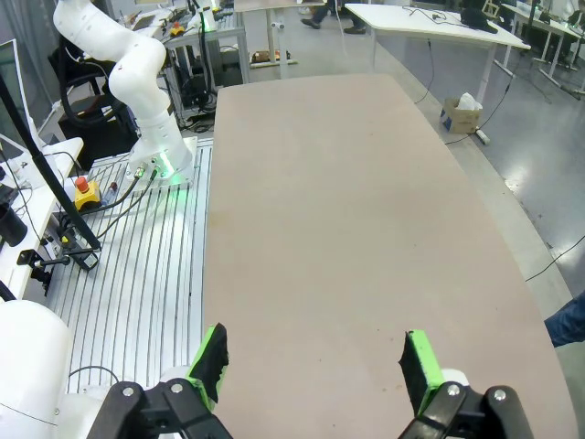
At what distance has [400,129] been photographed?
828 mm

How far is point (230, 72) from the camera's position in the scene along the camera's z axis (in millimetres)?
2730

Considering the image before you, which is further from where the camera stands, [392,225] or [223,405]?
[392,225]

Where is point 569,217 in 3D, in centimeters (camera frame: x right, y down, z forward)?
(197.4, -8.8, 172.5)

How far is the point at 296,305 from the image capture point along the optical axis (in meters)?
0.528

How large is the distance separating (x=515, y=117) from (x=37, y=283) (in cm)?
361.6

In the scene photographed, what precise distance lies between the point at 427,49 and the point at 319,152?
3.889m

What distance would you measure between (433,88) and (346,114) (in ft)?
8.254

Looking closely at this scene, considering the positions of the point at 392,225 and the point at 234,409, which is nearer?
the point at 234,409

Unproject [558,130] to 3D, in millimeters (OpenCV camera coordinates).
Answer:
(2680, -1001, 2408)

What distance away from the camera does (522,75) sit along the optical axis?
322.1 centimetres

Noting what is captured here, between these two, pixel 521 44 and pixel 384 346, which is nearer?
pixel 384 346

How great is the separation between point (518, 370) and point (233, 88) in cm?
110.4

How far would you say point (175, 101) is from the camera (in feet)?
7.676

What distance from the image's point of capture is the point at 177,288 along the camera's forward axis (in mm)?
715

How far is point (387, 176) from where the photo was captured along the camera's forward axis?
71.0cm

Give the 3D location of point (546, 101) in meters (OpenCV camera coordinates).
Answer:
(2.974, -1.496, 2.794)

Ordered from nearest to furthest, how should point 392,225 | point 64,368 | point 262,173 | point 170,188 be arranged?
point 64,368
point 392,225
point 262,173
point 170,188

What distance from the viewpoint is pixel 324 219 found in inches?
25.23

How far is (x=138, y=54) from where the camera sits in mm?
683

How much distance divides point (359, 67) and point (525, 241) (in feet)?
7.944

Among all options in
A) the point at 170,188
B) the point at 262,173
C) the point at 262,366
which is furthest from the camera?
the point at 170,188

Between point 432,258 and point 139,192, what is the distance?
2.702ft
